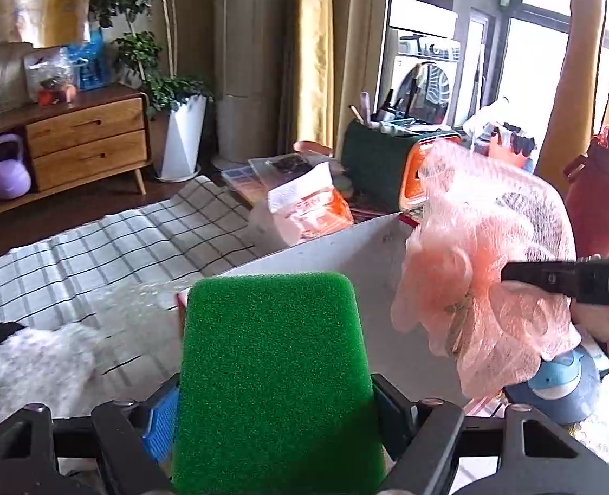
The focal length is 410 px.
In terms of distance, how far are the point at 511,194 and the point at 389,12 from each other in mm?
1728

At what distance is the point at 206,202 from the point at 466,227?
541 mm

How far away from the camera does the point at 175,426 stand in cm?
11.3

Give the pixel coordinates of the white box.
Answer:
(336, 259)

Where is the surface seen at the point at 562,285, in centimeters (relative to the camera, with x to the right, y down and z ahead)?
(10.6, 1.3, 14.2)

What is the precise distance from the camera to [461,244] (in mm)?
184

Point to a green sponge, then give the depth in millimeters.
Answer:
(274, 384), 125 millimeters

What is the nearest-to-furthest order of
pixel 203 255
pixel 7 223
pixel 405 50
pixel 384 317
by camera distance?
pixel 384 317 < pixel 203 255 < pixel 7 223 < pixel 405 50

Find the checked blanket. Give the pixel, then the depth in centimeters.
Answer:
(65, 259), 52.3 centimeters

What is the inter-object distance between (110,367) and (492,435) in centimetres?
39.1

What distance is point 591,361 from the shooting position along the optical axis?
400 millimetres

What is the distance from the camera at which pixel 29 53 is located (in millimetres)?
1356

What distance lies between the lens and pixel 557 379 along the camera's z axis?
380 mm

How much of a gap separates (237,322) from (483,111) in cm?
307.1

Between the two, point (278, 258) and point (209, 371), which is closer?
point (209, 371)

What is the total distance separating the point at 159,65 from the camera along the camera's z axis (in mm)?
1659

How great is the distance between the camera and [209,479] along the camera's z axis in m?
0.105

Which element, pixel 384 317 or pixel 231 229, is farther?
pixel 231 229

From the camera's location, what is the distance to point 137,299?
0.468m

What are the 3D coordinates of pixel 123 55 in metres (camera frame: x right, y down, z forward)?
(-0.788, -0.885, 1.554)

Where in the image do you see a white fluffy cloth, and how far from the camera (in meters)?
[33,362], 0.265 meters
